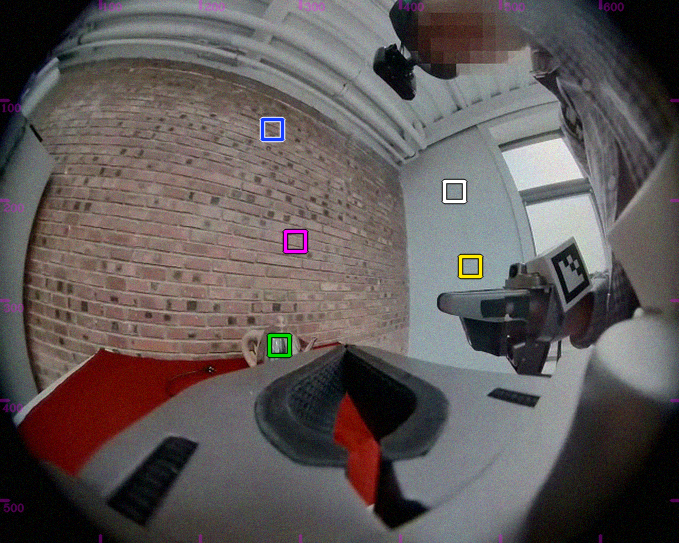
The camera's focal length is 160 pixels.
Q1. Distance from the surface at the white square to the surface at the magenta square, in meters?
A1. 1.501 meters

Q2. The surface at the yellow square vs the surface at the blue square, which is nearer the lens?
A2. The surface at the blue square

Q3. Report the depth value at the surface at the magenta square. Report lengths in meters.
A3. 0.821 meters

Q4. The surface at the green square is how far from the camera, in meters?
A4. 0.429 meters

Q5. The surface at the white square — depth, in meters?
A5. 1.252 meters

